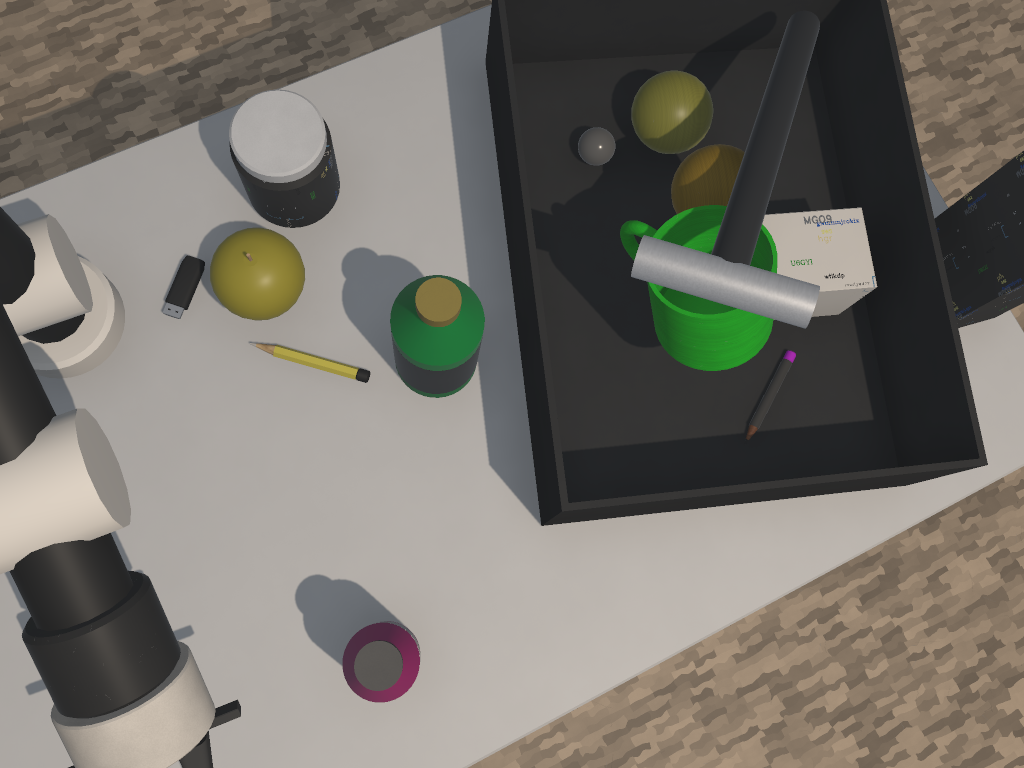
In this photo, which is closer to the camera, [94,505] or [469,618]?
[94,505]

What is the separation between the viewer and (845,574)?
5.151 feet

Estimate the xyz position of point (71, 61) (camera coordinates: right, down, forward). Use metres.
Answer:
(-0.735, -0.538, 1.650)

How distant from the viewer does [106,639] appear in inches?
20.91

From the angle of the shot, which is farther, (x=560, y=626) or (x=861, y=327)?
(x=861, y=327)

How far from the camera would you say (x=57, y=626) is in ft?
1.746

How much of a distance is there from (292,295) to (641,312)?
0.918 feet

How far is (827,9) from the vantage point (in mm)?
825

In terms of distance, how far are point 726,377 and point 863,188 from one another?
19.4 cm

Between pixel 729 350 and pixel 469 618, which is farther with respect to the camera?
pixel 469 618

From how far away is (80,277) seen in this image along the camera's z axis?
27.50 inches

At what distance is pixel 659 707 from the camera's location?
1501 mm

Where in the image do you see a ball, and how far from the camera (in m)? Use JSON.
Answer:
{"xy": [672, 112], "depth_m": 0.786}

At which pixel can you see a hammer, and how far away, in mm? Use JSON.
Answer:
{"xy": [747, 207], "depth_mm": 629}

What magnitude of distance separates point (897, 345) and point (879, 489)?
117 mm

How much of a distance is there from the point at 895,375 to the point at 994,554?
0.976m

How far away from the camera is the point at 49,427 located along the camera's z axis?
52.0 cm

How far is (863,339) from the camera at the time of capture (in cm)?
82.3

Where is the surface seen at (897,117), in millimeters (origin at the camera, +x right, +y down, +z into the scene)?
(293, -203, 752)
